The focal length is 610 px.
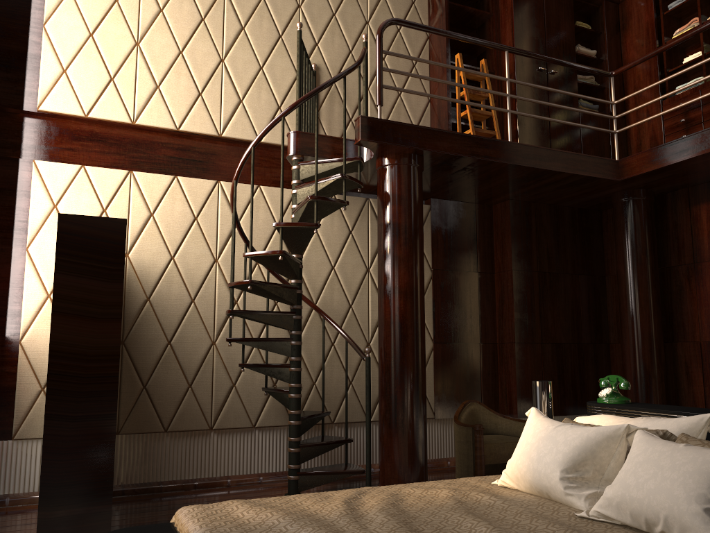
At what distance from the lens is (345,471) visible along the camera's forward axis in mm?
3898

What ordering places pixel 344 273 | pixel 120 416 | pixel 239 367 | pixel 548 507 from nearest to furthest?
pixel 548 507, pixel 120 416, pixel 239 367, pixel 344 273

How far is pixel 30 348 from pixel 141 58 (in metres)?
2.11

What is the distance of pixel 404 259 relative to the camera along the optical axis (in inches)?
156

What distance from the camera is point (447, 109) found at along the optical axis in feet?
16.7

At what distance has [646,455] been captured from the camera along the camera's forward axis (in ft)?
5.99

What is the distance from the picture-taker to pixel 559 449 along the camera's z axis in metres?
2.11

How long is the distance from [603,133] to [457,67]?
203cm

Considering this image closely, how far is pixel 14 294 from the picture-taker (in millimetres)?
3868

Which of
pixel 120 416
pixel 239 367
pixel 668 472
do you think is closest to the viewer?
pixel 668 472

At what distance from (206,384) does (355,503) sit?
93.6 inches

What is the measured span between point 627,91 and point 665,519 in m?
4.93

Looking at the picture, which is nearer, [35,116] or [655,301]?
[35,116]

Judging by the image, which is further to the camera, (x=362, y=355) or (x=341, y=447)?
(x=341, y=447)

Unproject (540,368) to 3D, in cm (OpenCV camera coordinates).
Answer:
(156, 86, 517)

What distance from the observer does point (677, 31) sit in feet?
17.6

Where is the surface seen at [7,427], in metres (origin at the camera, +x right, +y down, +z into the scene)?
(-2.12, 0.98, 3.76)

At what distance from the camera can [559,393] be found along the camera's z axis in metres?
5.21

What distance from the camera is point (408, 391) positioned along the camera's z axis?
384 centimetres

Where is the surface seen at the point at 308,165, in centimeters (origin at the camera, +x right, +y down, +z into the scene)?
(-31, -67, 411)

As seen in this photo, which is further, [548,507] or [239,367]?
[239,367]

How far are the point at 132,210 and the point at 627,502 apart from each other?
11.5 feet

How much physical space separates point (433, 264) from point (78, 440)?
313 cm
